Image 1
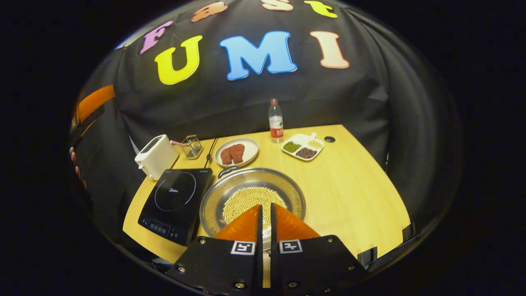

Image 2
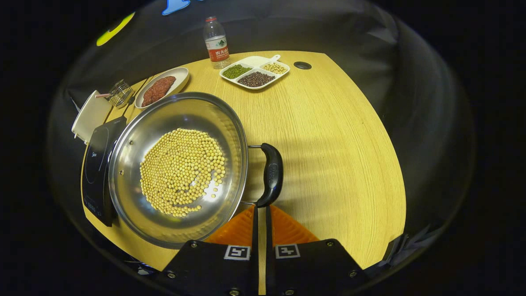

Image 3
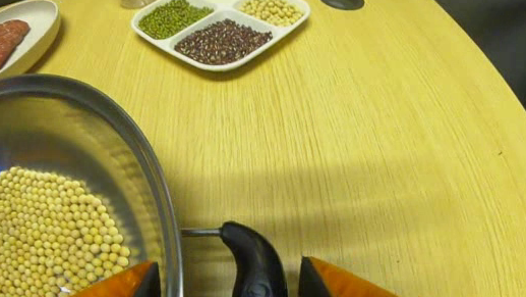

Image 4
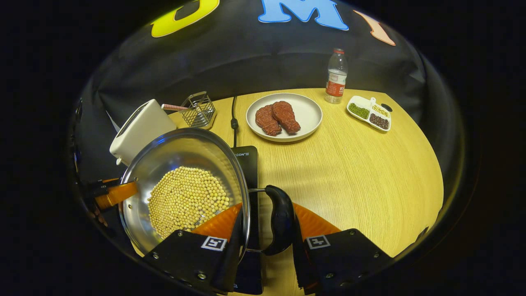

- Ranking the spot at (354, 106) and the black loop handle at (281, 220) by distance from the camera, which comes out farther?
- The spot at (354, 106)
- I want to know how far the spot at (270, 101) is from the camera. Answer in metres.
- Roughly 0.41 metres
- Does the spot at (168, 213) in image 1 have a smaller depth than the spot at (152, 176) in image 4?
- Nope
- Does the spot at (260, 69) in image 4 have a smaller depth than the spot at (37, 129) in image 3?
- Nope
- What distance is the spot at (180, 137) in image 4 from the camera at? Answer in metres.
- Roughly 0.19 metres
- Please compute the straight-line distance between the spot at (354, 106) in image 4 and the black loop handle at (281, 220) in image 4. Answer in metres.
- Roughly 0.45 metres
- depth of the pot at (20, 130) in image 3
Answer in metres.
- Roughly 0.20 metres
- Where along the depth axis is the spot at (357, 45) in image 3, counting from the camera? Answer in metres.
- Roughly 0.29 metres
